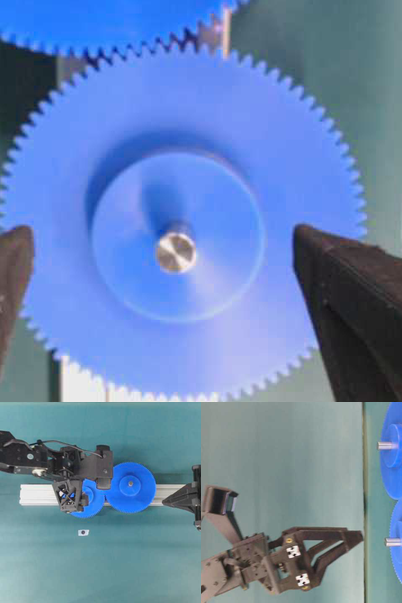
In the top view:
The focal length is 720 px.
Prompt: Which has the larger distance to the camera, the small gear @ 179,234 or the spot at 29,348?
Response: The spot at 29,348

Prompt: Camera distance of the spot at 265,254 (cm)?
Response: 23.6 cm

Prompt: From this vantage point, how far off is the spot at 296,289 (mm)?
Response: 239 mm

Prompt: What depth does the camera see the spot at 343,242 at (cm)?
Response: 14.3 cm

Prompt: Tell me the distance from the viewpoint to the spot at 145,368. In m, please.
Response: 0.246 m

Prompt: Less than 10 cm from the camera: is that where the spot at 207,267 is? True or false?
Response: False

